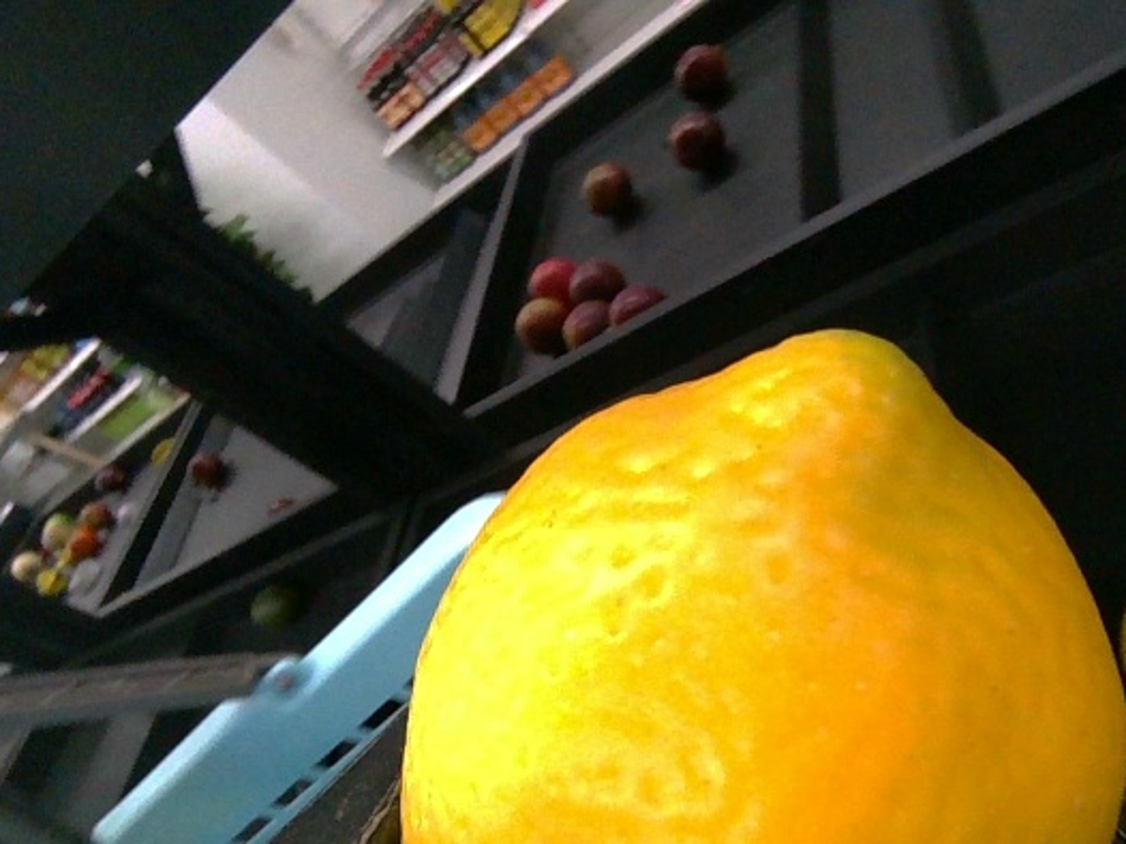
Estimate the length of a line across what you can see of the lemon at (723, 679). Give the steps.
Physical size ≈ 6.0 cm
Edges: (414, 679), (1120, 679)
Apparent size = 1120 − 414 = 706 px
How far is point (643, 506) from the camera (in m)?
0.07
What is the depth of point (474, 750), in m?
0.06
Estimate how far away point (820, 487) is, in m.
0.06
